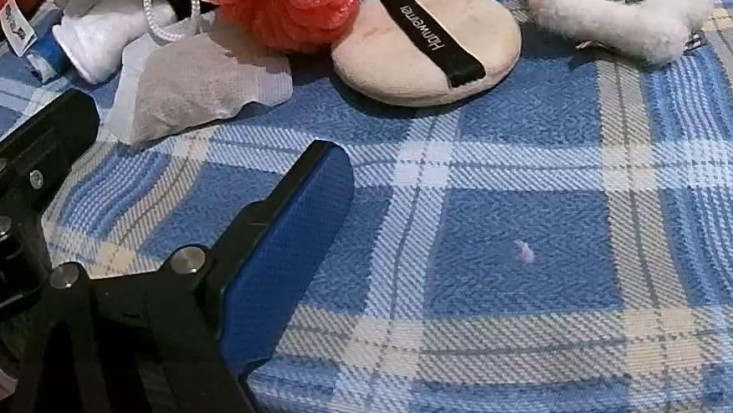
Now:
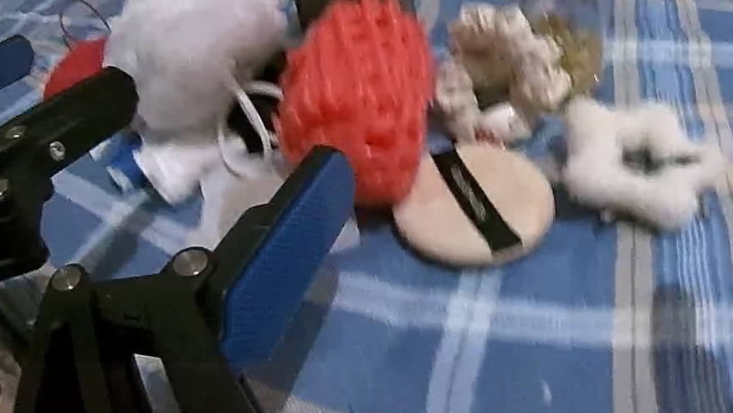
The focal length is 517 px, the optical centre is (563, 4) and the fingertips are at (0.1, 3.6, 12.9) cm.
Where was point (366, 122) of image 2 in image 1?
out of view
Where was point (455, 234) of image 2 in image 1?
[406, 70]
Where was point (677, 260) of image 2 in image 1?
[671, 94]
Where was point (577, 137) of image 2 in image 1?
out of view
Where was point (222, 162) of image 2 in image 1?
[147, 29]
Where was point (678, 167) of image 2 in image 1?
out of view
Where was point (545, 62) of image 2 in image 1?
out of view
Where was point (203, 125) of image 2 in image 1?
out of view
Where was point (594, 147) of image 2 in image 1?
out of view
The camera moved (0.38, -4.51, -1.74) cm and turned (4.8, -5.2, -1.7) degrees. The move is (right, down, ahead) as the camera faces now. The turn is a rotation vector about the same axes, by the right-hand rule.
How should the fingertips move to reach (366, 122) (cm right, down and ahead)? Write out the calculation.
In image 1: out of view, so can't triangulate
Depth: about 14.1 cm
Right of the camera: about -5.8 cm
Down from the camera: about 3.4 cm
Offset = (right, down, depth) - fingertips = (-5.8, 3.4, 14.1) - (0.1, 3.6, 12.9) = (-5.9, -0.2, 1.2) cm
Would closing now pinch that exact spot? no
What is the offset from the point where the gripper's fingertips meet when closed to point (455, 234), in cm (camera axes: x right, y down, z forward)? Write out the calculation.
In image 1: (406, 70)
Lens distortion: too large to triangulate
Depth: about 14.5 cm
Right of the camera: about -3.3 cm
Down from the camera: about 7.0 cm
Offset = (right, down, depth) - fingertips = (-3.3, 7.0, 14.5) - (0.1, 3.6, 12.9) = (-3.4, 3.4, 1.6) cm
Would closing now pinch that exact spot? no
